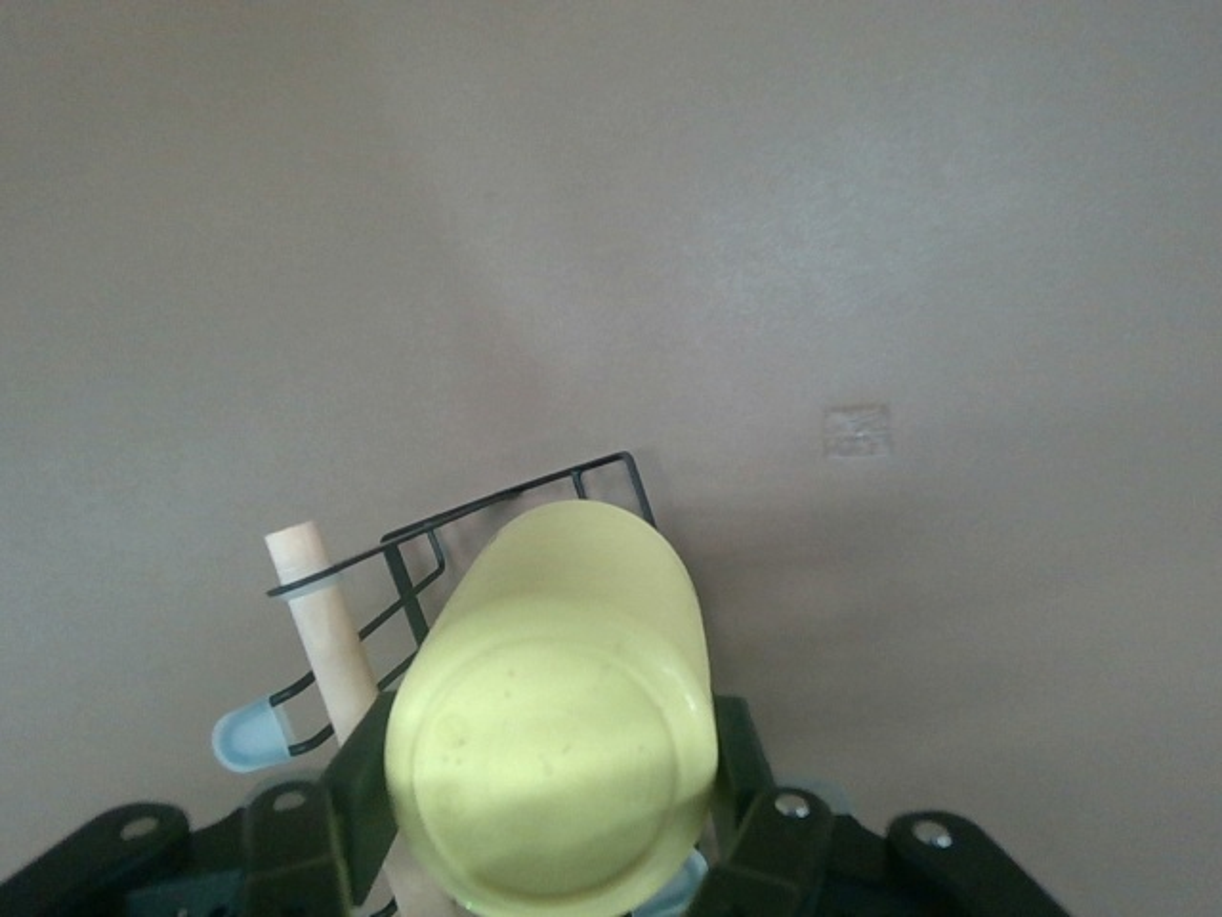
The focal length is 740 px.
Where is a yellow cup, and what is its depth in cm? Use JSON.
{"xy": [554, 734], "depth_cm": 11.8}
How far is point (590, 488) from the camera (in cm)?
35.2
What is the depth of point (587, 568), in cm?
14.5
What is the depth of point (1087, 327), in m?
0.31
